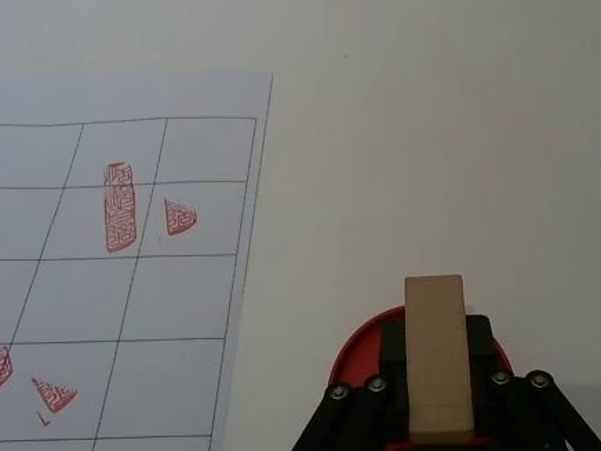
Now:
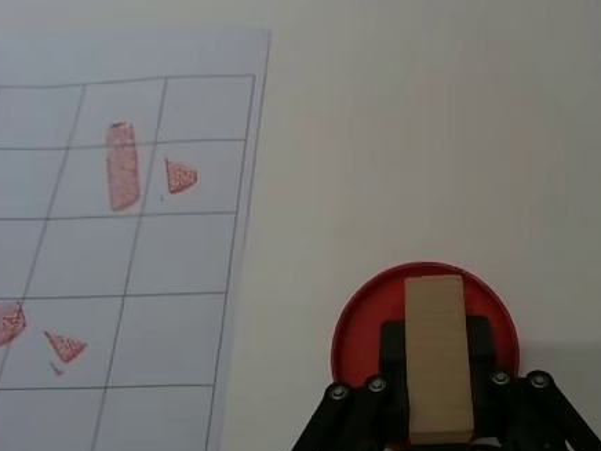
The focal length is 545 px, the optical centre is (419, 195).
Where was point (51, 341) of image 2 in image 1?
[39, 389]
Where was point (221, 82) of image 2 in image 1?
[222, 123]
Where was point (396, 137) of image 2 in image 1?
[397, 180]
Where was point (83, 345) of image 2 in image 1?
[73, 393]
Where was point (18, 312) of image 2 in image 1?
[5, 358]
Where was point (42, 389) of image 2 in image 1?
[26, 441]
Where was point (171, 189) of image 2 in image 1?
[170, 230]
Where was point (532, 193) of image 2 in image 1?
[533, 238]
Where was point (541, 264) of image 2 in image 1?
[542, 309]
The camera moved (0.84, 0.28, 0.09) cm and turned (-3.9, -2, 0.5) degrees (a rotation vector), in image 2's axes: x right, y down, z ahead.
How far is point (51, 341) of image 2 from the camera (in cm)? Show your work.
Same point in image 1: (39, 389)
Lens distortion: small
Corrected for the turn = (39, 389) rotated by (3.9, 2, -0.5) degrees = (76, 347)
Disparity in x = 76 − 51 = 25 px
Pixels from centre = 76 − 419 = -343 px
Depth = (focal length × move right − pixels from centre × move ahead) / disparity = (545 × 0.84 − (-343) × 0.09) / 25 = (457.8 − (-30.87)) / 25 = 488.67 / 25 = 19.5 cm
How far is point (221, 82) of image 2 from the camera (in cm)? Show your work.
Same point in image 1: (222, 123)
Lens distortion: small
Corrected for the turn = (222, 123) rotated by (3.9, 2, -0.5) degrees = (240, 88)
Disparity in x = 240 − 221 = 19 px
Pixels from centre = 240 − 419 = -179 px
Depth = (focal length × move right − pixels from centre × move ahead) / disparity = (545 × 0.84 − (-179) × 0.09) / 19 = (457.8 − (-16.11)) / 19 = 473.91 / 19 = 24.9 cm
